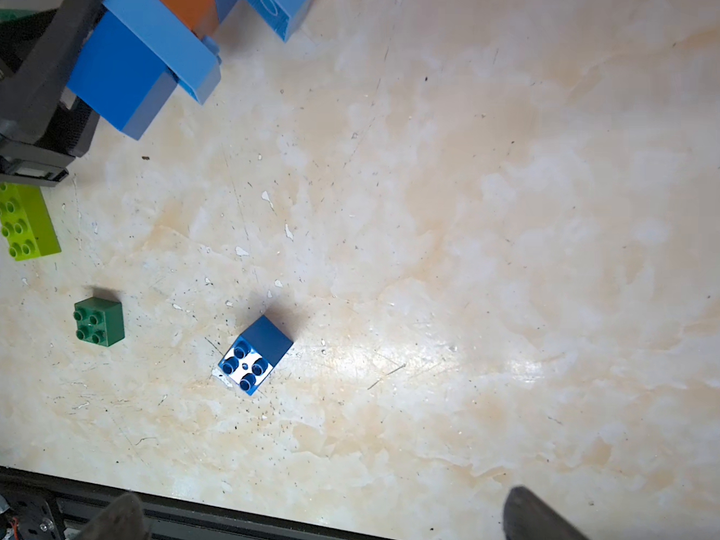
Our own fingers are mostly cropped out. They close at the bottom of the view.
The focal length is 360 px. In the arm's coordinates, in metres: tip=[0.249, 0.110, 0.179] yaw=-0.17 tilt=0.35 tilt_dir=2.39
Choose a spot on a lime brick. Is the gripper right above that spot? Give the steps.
Lime brick: pixel (28, 231)
Going straight down, the gripper lands at: (396, 314)
Offset right in the image ≈ -0.298 m
Offset up in the image ≈ 0.044 m
Image right, in the arm's axes = (cos(yaw), sin(yaw)) = (cos(-0.17), sin(-0.17)) = (0.986, -0.169)
Image up, in the arm's axes = (-sin(yaw), cos(yaw)) = (0.169, 0.986)
Move = offset right × image right + offset up × image up = -0.298 × (0.986, -0.169) + 0.044 × (0.169, 0.986) = (-0.286, 0.094) m
Target = tip + move = (0.249, 0.110) + (-0.286, 0.094) = (-0.037, 0.204) m
Length of the move = √((-0.286)² + 0.094²) = 0.301 m
Lined up (within 0.02 m)? 0.301 ≥ 0.02, so no
